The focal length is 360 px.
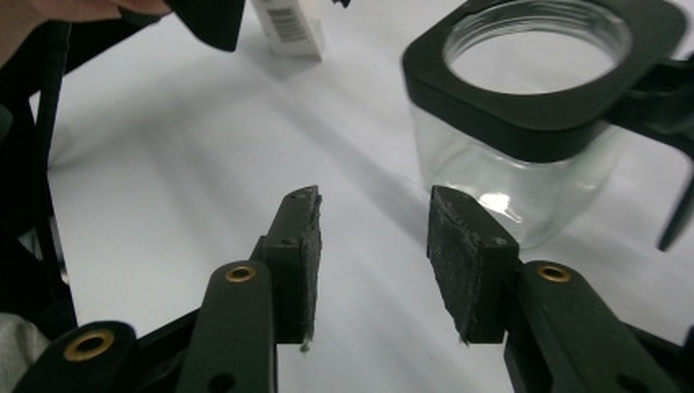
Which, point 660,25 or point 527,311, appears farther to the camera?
point 660,25

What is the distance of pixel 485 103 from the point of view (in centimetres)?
11.1

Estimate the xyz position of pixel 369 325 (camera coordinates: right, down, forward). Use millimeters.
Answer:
(10, 59, 163)

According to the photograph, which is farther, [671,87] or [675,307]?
[675,307]

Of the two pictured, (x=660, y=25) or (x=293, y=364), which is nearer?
(x=660, y=25)

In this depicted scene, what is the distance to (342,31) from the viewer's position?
315 millimetres

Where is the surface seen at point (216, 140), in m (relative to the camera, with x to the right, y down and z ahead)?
(-0.099, -0.043, 0.272)

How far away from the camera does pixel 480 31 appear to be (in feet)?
0.48

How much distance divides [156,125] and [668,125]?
1.088 feet

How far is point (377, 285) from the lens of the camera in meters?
0.17

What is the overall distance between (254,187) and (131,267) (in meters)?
0.09

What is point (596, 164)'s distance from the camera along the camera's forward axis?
7.04 inches

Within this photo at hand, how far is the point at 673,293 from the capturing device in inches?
5.46

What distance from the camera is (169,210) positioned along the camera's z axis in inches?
9.48

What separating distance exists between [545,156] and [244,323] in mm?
97

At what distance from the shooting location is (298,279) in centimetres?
7.1

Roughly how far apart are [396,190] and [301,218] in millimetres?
127
